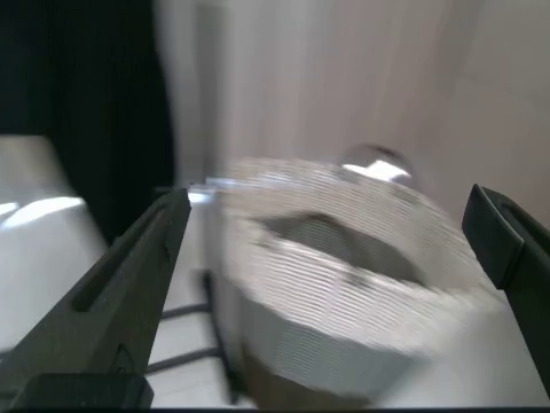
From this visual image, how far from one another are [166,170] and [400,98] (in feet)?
4.139

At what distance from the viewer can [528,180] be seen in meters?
1.113

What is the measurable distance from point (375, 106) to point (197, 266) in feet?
3.303

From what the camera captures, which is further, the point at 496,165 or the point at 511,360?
the point at 496,165

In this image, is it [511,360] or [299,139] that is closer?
[511,360]

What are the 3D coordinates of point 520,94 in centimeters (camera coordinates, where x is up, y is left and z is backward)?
(35.9, -78.7, -112.7)

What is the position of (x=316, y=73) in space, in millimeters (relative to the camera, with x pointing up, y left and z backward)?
(507, -160, -1405)

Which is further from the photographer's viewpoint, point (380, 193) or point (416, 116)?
point (416, 116)

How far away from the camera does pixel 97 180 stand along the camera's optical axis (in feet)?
1.863

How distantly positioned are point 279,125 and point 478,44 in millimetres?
783

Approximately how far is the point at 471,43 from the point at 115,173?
4.277 ft

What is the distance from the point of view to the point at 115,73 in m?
0.508

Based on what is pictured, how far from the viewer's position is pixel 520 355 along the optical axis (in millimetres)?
993

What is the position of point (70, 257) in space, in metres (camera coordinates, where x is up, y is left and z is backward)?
(-0.149, 0.600, -1.121)

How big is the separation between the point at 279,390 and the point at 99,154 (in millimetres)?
525

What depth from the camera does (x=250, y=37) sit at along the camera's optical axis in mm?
1251

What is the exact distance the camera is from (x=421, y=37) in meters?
1.443

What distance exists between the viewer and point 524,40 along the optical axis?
110.9cm

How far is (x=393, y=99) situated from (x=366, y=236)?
37.76 inches

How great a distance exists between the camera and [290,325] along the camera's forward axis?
614mm

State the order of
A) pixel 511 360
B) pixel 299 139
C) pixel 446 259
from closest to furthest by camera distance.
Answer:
pixel 446 259 → pixel 511 360 → pixel 299 139

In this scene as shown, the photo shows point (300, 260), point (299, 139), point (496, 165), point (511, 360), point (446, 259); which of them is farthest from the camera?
point (299, 139)

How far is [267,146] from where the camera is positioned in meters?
1.527
